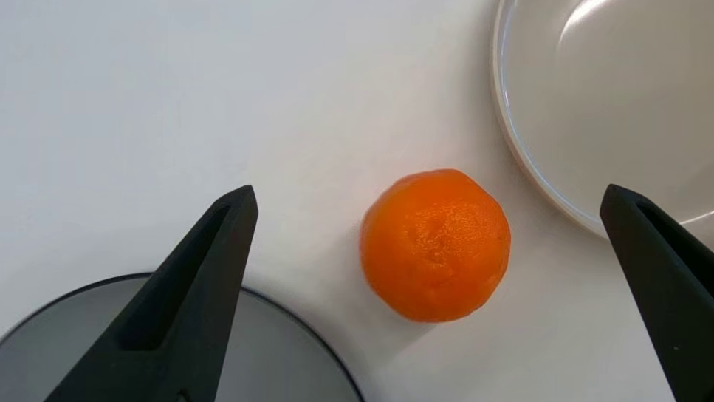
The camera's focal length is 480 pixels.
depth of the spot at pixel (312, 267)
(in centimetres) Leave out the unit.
26.9
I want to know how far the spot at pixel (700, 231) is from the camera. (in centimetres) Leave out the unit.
25.0
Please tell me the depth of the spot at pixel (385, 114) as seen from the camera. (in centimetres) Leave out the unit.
27.3
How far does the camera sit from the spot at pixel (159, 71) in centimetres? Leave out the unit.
27.6
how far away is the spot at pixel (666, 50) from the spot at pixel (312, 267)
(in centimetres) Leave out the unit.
24.3
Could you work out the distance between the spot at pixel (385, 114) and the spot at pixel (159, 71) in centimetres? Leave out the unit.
12.8
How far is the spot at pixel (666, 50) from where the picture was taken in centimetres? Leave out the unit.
26.8
